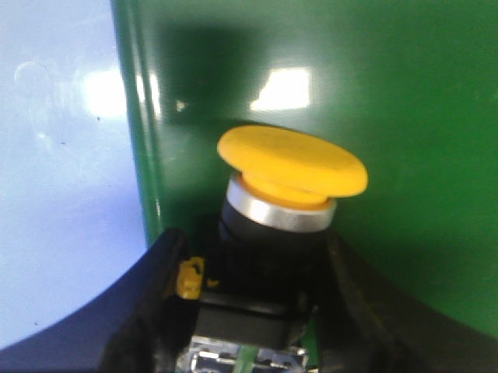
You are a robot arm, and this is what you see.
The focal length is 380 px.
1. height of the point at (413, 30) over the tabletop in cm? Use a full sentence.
Measured up from the tabletop, the point at (413, 30) is at 0.0 centimetres.
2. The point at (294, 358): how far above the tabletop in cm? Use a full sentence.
Relative to the tabletop, the height of the point at (294, 358) is 2.4 centimetres.
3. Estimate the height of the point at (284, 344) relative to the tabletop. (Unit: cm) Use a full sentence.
Relative to the tabletop, the height of the point at (284, 344) is 3.1 centimetres.
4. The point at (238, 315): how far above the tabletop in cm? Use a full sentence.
Relative to the tabletop, the height of the point at (238, 315) is 2.9 centimetres.
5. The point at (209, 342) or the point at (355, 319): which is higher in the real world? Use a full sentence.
Of the point at (209, 342) and the point at (355, 319), the point at (355, 319) is higher.
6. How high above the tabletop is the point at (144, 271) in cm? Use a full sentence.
Relative to the tabletop, the height of the point at (144, 271) is 3.5 centimetres.
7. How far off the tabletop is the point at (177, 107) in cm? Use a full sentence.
Relative to the tabletop, the height of the point at (177, 107) is 0.0 centimetres.
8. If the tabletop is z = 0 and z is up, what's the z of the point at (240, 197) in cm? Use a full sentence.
The point at (240, 197) is 2.0 centimetres above the tabletop.
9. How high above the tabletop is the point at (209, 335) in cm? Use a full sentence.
Measured up from the tabletop, the point at (209, 335) is at 2.9 centimetres.
